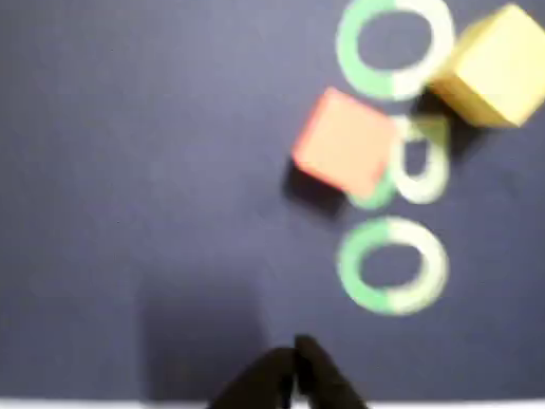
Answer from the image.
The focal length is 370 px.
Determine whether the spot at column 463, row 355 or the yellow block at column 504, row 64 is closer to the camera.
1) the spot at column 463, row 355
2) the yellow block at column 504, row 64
2
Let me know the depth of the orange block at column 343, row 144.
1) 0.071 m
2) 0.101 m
2
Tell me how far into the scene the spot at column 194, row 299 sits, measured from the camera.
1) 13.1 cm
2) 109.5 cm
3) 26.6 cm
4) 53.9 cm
1
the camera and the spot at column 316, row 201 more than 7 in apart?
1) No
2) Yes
1
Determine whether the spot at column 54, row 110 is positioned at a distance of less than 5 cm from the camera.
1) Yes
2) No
2
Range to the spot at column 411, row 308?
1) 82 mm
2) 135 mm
2
